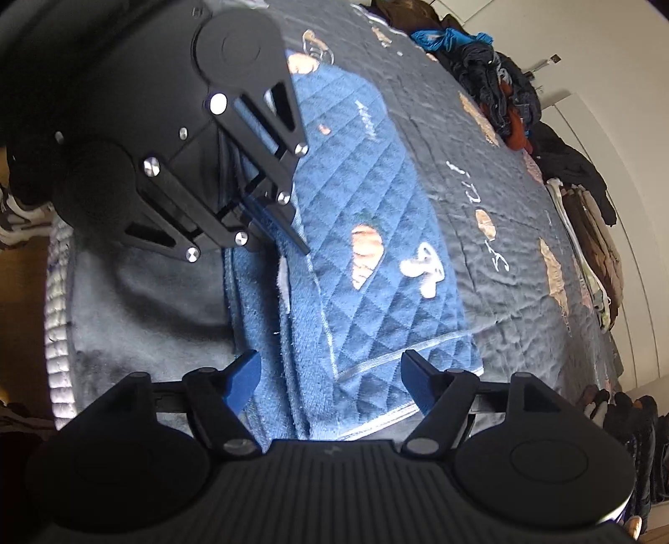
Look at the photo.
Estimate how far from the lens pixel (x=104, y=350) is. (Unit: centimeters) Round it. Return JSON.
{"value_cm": 14}
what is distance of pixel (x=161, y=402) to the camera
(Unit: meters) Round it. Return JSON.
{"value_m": 0.08}
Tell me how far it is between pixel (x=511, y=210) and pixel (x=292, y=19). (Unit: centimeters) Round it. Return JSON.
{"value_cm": 60}
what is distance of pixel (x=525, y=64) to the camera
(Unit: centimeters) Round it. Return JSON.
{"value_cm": 148}
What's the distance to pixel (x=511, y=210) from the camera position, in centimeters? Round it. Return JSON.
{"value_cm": 61}
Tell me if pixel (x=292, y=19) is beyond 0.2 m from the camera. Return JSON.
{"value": true}
